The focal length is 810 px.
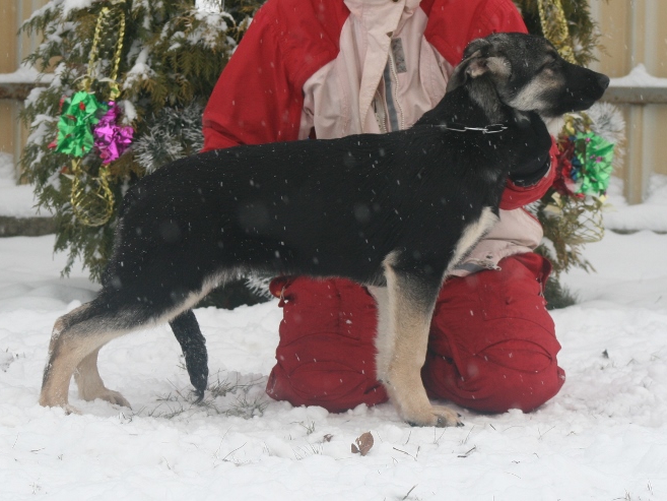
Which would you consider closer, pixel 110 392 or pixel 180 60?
pixel 110 392

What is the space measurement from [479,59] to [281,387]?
5.28 ft

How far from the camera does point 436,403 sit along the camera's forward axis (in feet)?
11.9

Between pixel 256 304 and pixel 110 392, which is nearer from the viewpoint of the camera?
pixel 110 392

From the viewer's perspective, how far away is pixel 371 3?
3552 millimetres

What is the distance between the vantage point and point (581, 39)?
17.2 feet

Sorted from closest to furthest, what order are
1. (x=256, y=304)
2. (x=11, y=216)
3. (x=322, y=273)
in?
1. (x=322, y=273)
2. (x=256, y=304)
3. (x=11, y=216)

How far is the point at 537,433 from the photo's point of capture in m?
2.90

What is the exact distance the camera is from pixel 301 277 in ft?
12.3

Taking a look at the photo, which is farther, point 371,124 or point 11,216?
point 11,216

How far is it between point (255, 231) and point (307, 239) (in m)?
0.20

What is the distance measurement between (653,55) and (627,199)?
1.23 metres

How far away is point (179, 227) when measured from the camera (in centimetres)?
298

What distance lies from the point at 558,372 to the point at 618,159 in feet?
11.7

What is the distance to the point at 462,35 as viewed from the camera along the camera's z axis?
3574 mm

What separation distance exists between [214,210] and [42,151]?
8.29 feet

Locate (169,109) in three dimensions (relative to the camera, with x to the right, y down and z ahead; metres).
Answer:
(-1.00, -0.85, 4.87)

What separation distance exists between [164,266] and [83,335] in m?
0.40

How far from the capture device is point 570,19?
5.24 m

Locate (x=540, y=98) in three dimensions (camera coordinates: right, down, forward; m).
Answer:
(0.83, -0.61, 3.22)

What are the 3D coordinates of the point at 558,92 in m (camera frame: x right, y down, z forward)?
(0.90, -0.63, 3.22)

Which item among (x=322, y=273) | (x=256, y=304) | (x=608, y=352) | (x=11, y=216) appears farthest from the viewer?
(x=11, y=216)

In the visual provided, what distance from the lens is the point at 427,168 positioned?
307 cm
